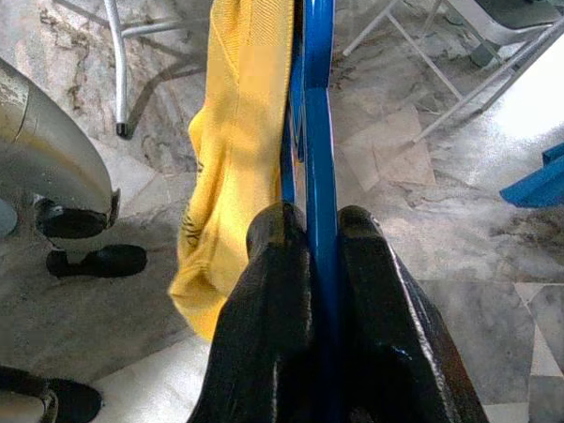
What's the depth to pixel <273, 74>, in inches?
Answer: 4.7
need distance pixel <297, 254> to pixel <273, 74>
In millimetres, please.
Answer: 73
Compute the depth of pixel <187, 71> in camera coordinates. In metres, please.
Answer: 1.070
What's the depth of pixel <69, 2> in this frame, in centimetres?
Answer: 107.3
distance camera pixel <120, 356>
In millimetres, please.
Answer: 711
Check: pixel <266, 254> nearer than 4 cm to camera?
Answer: No
